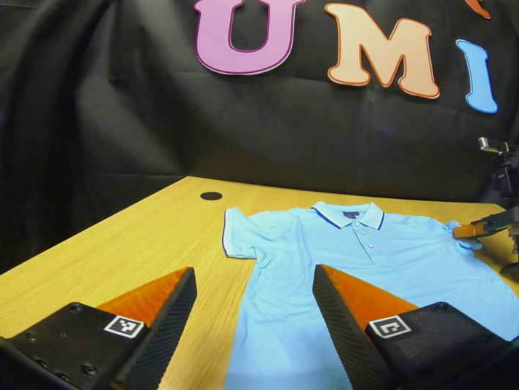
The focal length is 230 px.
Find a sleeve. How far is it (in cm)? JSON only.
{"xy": [250, 231], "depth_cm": 38.0}
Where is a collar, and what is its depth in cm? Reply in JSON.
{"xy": [370, 218], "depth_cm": 44.4}
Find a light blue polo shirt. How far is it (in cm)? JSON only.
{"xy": [399, 251], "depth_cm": 32.6}
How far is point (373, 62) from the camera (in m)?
0.49
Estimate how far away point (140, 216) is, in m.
0.41
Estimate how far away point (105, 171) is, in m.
0.62
